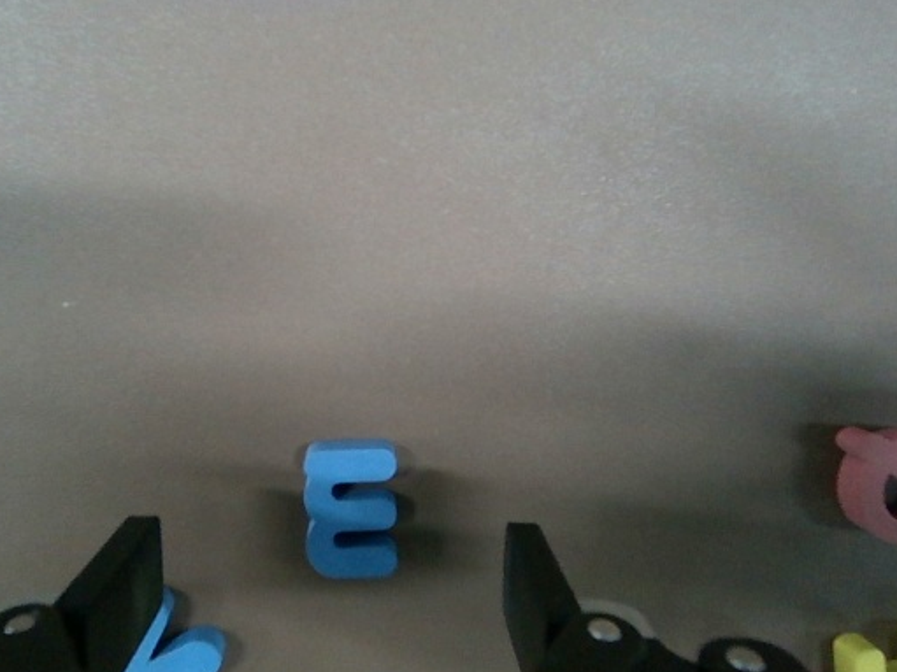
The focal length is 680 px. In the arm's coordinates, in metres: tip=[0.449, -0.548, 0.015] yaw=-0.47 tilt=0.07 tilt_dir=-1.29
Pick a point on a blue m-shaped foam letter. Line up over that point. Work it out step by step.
Blue m-shaped foam letter: at (353, 544)
Spot straight below the gripper: (333, 536)
Offset right in the picture: about 0.006 m
Offset up in the picture: about -0.004 m
Picture right, in the arm's axes = (cos(yaw), sin(yaw)) = (cos(-0.47), sin(-0.47)) = (0.892, -0.453)
Picture up, in the arm's axes = (-sin(yaw), cos(yaw)) = (0.453, 0.892)
Move = offset right * picture right + offset up * picture up = 0.006 * (0.892, -0.453) + (-0.004) * (0.453, 0.892) = (0.004, -0.006) m
Target = tip + move = (0.449, -0.548) + (0.004, -0.006) = (0.453, -0.554) m
Distance to move = sqrt(0.004^2 + (-0.006)^2) = 0.007 m
Already lined up (within 0.02 m)? 0.007 < 0.02, so yes
